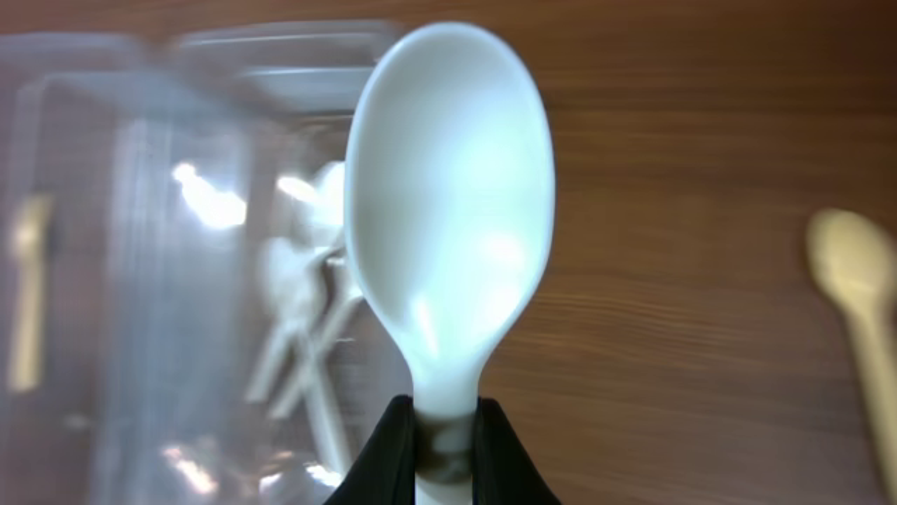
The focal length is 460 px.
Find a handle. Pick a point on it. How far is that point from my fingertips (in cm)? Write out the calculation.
Where the fingertips would meet: pixel (443, 418), depth: about 9.5 cm
Handle: pixel (25, 357), depth: about 36.5 cm
Ahead = object depth - fingertip depth = 36.5 - 9.5 = 27.0 cm
Right of the fingertips: about -33.9 cm
Down from the fingertips: about 5.1 cm
Straight-line distance = sqrt(ahead^2 + right^2 + down^2) = sqrt(27.0^2 + (-33.9)^2 + 5.1^2) = 43.6 cm
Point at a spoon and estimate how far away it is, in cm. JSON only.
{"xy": [851, 250], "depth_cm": 24.1}
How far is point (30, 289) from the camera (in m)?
0.369
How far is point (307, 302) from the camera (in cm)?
30.8
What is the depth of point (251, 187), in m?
0.324
